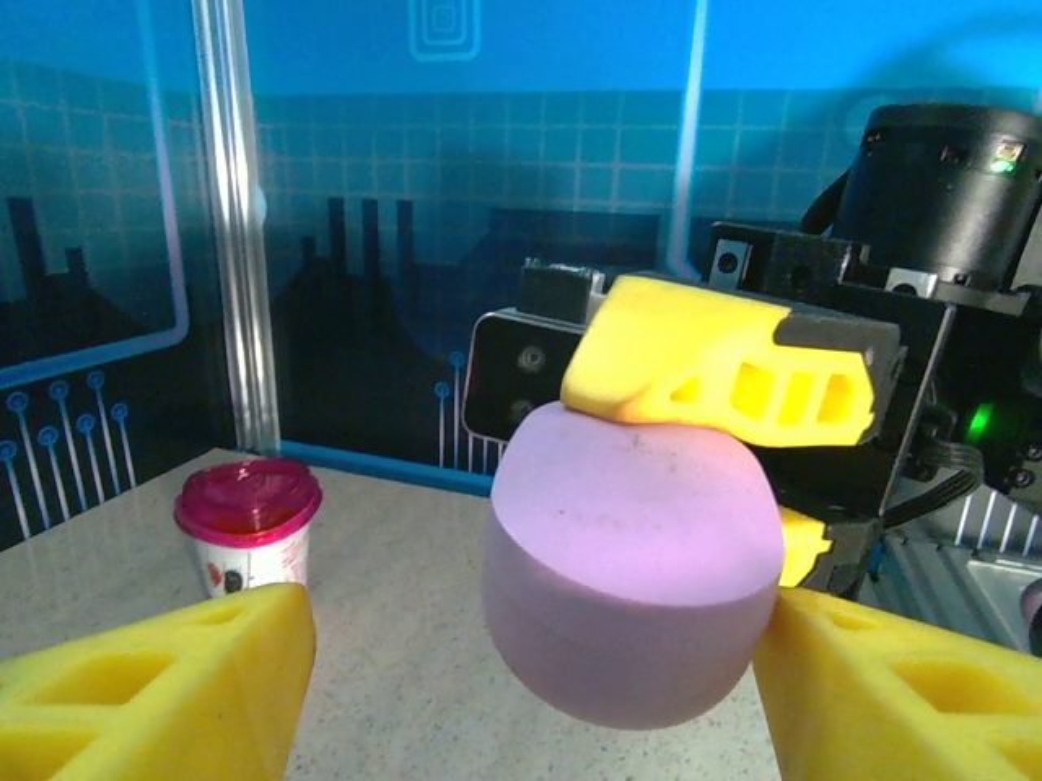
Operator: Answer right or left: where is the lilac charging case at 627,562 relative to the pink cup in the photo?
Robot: Right.
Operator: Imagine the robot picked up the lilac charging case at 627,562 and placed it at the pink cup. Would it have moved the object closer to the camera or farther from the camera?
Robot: Farther.
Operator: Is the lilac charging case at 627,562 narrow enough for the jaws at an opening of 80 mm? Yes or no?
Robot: Yes.
